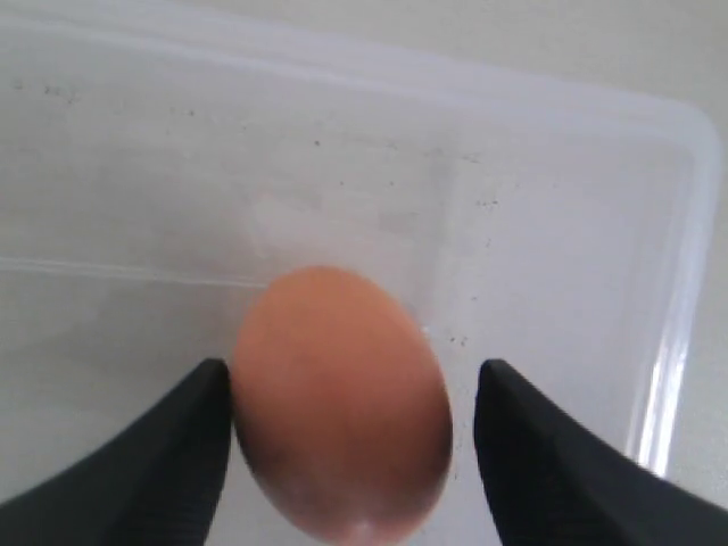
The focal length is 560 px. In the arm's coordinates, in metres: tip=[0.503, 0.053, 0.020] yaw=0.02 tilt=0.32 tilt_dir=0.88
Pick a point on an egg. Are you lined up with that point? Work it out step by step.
Egg: pixel (342, 405)
Spot straight below the gripper: (359, 397)
Gap right in the picture ~ -0.008 m
Gap up in the picture ~ 0.007 m
Picture right, in the arm's axes = (cos(yaw), sin(yaw)) = (cos(0.02), sin(0.02)) = (1.000, 0.020)
Picture up, in the arm's axes = (-sin(yaw), cos(yaw)) = (-0.020, 1.000)
Move = gap right * picture right + gap up * picture up = -0.008 * (1.000, 0.020) + 0.007 * (-0.020, 1.000) = (-0.008, 0.007) m
New position = tip + move = (0.503, 0.053) + (-0.008, 0.007) = (0.495, 0.060) m
Length of the move = sqrt((-0.008)**2 + 0.007**2) = 0.011 m
Lined up (within 0.02 m)? 0.011 < 0.02, so yes
